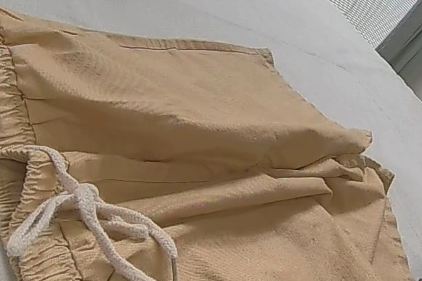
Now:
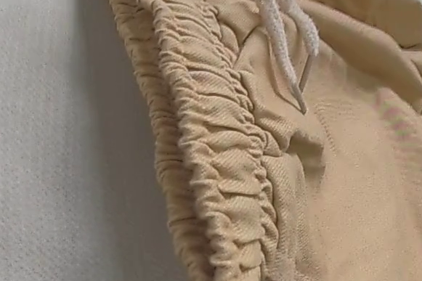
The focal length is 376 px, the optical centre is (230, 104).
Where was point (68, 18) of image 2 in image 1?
out of view
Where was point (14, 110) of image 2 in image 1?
out of view
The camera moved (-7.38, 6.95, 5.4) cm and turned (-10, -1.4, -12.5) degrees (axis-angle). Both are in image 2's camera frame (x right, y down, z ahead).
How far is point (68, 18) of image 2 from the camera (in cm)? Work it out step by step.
Same point in image 1: out of view, so can't triangulate
Depth by eye ≈ 12.1 cm
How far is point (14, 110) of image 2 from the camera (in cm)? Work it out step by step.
Same point in image 1: out of view, so can't triangulate
Depth by eye ≈ 9.4 cm
